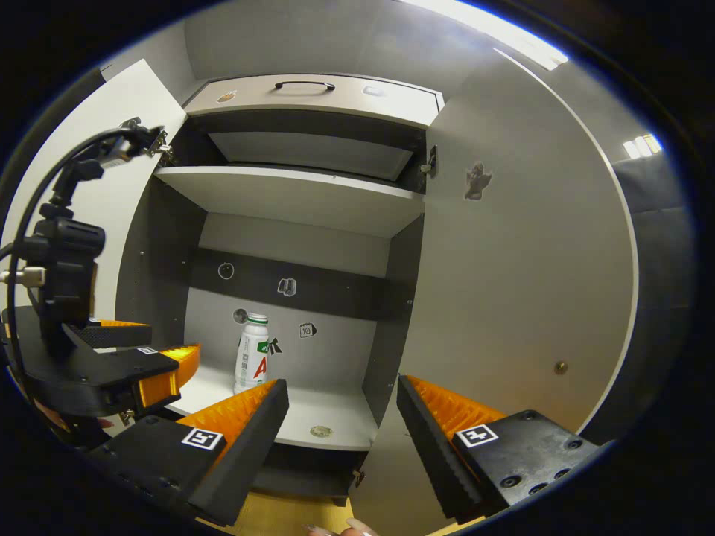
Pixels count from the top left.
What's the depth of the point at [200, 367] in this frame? It's 426 millimetres away.
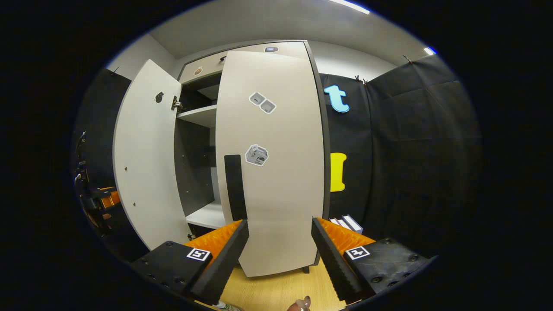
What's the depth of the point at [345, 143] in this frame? It's 988 millimetres away.
